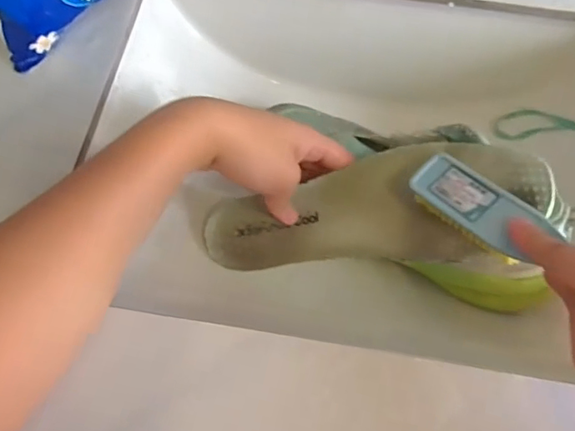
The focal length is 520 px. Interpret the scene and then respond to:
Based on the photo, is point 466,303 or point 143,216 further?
point 466,303

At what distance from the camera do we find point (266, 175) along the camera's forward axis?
36.4 cm

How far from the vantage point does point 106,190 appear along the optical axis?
29.7 cm

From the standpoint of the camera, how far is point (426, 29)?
540mm

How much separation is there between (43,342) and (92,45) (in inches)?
9.44

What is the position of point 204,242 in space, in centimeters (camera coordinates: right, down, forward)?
(-7.0, 2.3, 43.7)

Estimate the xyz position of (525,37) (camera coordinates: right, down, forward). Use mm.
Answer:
(233, -175, 510)

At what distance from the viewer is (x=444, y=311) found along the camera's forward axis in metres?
0.425

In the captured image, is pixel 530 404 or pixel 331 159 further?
pixel 331 159

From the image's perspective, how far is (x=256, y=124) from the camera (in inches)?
14.18

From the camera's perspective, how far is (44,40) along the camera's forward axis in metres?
0.382

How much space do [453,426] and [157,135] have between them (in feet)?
0.801

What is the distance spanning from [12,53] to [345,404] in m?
0.345

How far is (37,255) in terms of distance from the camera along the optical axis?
0.885 feet

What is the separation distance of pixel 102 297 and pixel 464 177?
10.12 inches

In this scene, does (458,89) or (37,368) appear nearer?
(37,368)

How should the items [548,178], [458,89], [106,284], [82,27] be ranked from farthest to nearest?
[458,89]
[82,27]
[548,178]
[106,284]

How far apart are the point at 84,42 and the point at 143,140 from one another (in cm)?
14.3

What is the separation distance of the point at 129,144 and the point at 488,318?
0.302m

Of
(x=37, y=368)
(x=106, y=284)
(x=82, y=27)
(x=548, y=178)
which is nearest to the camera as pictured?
(x=37, y=368)

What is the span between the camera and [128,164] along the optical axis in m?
0.306

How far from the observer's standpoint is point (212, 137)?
33.7 centimetres

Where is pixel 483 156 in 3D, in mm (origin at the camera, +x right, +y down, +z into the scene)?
(147, -44, 389)
